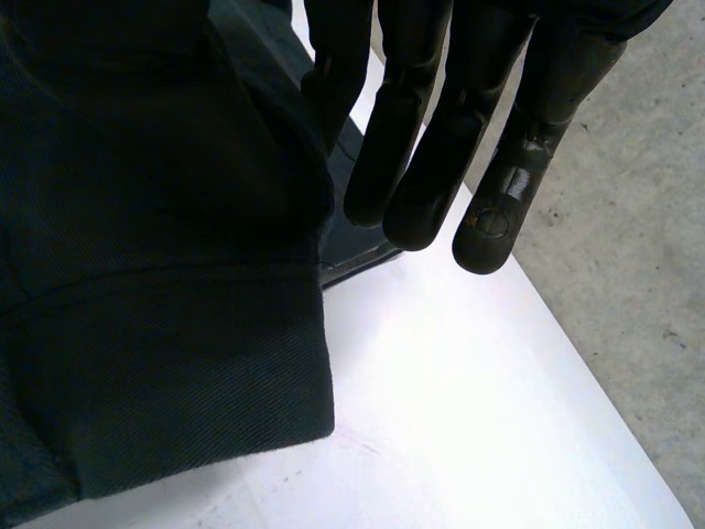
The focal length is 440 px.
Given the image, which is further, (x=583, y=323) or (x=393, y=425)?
(x=583, y=323)

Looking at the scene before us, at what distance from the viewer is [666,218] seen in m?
0.521

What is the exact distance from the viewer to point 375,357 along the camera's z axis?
25.4 cm

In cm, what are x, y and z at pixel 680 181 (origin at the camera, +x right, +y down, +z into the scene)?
(39.4, -9.4, 51.0)

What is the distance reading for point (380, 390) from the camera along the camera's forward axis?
0.793 ft

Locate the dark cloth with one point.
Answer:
(144, 277)

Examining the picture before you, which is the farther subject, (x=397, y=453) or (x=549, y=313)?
(x=549, y=313)

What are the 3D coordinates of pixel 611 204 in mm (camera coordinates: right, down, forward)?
(336, -72, 550)

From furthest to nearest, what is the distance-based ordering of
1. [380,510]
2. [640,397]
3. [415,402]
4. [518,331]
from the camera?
[640,397] → [518,331] → [415,402] → [380,510]

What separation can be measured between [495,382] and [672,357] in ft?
1.138

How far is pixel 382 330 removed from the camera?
10.84 inches

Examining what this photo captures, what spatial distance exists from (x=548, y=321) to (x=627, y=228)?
0.152 m

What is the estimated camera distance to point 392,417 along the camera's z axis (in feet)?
0.780

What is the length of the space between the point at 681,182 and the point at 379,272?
0.434 m

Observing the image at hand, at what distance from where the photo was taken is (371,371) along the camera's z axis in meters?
0.246

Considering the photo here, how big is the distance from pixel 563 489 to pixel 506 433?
7.8cm

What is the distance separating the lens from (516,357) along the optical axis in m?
0.411

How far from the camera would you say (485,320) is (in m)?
0.404
